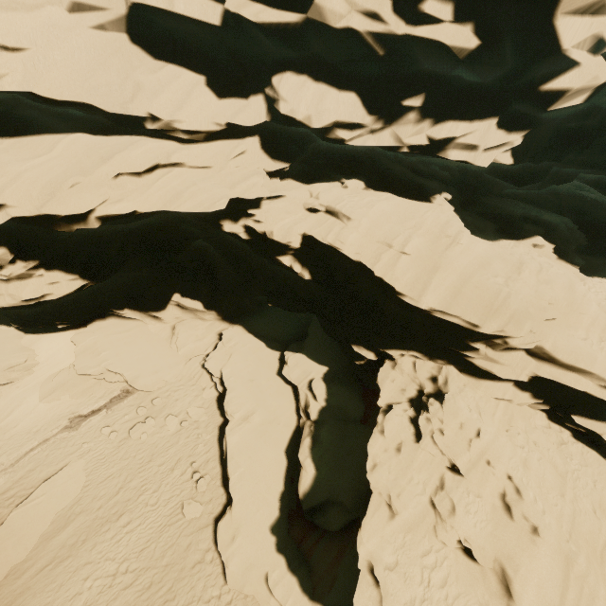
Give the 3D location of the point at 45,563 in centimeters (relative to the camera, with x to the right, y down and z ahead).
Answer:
(-1000, 1014, 1178)

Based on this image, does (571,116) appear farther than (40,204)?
Yes

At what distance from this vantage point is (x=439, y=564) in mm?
8227

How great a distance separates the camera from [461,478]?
31.4ft

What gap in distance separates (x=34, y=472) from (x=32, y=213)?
13709 mm

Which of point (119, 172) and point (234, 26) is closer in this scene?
point (234, 26)

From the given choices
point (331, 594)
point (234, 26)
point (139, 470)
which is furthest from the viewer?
point (139, 470)

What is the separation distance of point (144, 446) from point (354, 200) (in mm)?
15642

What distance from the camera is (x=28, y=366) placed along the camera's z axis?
18625mm

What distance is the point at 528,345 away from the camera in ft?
33.9

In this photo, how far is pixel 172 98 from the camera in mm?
9594

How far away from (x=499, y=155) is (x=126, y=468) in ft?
68.3

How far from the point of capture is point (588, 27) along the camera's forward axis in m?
7.50

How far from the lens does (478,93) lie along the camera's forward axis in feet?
32.1

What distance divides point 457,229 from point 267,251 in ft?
24.7

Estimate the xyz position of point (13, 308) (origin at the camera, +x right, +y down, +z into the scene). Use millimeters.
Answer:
(-13850, 249, 14508)

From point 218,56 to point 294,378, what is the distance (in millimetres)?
14452

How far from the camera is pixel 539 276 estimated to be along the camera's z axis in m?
11.5

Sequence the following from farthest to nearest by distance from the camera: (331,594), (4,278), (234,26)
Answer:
(4,278), (331,594), (234,26)

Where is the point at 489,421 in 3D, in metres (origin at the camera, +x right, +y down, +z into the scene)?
(6.45, 4.12, 10.50)

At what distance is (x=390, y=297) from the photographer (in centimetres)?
1090

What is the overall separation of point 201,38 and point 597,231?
2040 centimetres
